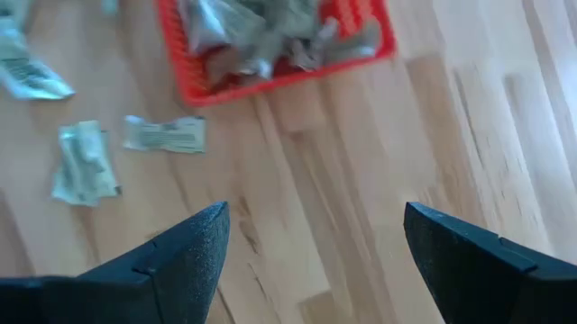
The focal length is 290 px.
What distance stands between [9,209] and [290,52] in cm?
25.4

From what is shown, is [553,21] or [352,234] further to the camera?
[553,21]

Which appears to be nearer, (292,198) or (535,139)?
(292,198)

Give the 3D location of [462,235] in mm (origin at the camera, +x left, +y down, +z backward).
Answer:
(-45, 19, -77)

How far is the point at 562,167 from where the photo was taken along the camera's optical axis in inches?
11.36

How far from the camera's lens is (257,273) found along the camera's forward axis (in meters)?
0.253

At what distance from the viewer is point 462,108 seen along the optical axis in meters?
0.275

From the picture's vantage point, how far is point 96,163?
0.740 ft

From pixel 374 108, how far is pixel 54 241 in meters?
0.288

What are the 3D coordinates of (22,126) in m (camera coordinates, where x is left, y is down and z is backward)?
(0.211, -0.029, -0.226)

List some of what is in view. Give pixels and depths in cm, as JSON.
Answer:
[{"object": "basket", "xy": [270, 54], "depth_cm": 22.1}]

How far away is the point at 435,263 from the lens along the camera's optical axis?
0.288 feet

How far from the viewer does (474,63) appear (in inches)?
10.86

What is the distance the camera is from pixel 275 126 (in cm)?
25.3

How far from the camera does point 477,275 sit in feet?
0.232

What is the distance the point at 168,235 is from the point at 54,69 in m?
0.236

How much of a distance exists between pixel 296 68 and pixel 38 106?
206 millimetres

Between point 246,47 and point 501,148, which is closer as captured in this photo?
point 246,47
